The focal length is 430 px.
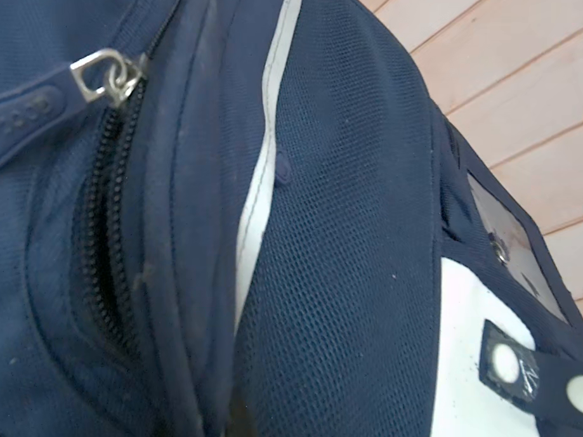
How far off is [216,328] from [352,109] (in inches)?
4.63

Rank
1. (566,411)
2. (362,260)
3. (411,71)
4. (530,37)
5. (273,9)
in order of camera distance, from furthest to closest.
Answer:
(530,37), (411,71), (566,411), (273,9), (362,260)

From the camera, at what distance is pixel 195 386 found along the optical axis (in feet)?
0.281

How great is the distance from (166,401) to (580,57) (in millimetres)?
498

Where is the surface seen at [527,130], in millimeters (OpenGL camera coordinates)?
(231, 87, -489)

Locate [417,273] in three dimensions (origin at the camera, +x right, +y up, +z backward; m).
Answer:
(0.041, -0.017, -0.165)

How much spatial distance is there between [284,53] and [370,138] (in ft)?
0.156

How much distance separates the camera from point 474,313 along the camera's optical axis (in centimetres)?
20.3

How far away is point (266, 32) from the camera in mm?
164

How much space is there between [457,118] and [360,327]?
0.429 metres

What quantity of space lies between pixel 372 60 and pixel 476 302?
11.0 cm

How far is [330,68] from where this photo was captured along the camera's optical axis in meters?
0.186

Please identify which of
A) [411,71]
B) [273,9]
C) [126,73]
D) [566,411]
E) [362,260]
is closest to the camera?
[126,73]

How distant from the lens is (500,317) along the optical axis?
0.213 meters

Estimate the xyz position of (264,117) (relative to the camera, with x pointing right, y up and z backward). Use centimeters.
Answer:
(-1.0, 3.2, -14.1)

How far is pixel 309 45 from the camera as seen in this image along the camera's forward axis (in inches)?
7.25

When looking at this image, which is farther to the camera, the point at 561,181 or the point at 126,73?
the point at 561,181

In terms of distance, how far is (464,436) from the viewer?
0.564 ft

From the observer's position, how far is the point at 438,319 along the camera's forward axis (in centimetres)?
16.4

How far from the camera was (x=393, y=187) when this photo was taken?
0.583 feet

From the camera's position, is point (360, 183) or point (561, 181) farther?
point (561, 181)

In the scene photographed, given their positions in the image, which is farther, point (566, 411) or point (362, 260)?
point (566, 411)

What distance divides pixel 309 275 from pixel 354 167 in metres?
0.050
